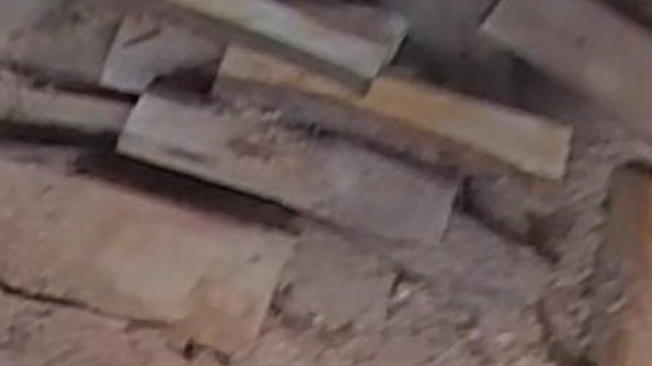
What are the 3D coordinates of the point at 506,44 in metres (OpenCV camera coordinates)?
(0.282, -0.217, 1.742)

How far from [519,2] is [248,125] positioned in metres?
0.486

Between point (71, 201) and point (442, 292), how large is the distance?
50.9 cm

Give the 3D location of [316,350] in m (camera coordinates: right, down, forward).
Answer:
(-0.012, 0.218, 1.440)

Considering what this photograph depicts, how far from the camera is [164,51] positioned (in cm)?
168.2

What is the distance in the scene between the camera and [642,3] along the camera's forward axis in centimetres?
186.6

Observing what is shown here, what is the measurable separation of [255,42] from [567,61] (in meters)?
0.480

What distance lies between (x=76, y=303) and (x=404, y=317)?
428mm

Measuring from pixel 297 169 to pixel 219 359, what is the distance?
0.283m

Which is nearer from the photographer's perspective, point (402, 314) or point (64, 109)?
point (402, 314)

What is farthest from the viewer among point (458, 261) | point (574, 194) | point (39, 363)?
point (574, 194)

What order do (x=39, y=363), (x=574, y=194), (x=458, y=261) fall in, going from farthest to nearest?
(x=574, y=194)
(x=458, y=261)
(x=39, y=363)

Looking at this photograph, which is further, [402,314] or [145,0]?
[145,0]

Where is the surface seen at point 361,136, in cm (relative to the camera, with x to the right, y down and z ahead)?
(5.0, -6.6, 158.3)

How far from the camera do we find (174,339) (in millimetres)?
1411

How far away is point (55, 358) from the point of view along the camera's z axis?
4.482 ft

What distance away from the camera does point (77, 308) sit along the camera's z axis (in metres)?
1.419

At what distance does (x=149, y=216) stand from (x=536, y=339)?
1.766ft

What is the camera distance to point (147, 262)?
1446 millimetres

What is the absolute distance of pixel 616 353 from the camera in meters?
1.503

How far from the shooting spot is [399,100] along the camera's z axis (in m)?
1.597

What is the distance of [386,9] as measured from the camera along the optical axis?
1737mm

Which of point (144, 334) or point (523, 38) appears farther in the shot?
point (523, 38)
